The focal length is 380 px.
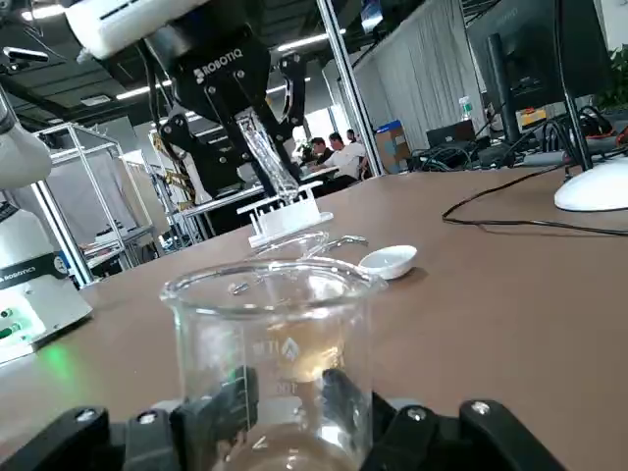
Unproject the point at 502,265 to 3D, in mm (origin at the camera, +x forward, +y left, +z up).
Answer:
(375, -186, -28)

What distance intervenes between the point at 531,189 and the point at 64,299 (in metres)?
0.863

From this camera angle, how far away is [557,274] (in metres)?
0.325

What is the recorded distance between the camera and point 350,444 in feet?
0.272

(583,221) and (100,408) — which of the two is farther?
(583,221)

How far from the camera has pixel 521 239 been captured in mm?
423

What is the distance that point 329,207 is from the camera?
1148mm

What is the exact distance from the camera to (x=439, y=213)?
656 mm

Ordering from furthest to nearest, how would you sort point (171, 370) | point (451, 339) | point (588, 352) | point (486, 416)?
point (171, 370) > point (451, 339) > point (588, 352) > point (486, 416)

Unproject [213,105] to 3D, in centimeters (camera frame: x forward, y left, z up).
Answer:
(30.8, 8.3, 10.7)

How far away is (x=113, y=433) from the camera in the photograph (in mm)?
98

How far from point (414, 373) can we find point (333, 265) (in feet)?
0.472

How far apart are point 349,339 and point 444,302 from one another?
25.7 centimetres

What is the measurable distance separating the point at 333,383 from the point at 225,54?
0.281 m

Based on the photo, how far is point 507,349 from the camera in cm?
25.1

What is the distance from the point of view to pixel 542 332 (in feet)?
0.842

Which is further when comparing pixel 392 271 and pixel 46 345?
pixel 46 345

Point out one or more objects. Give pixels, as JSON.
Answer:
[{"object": "glass", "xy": [276, 325]}]
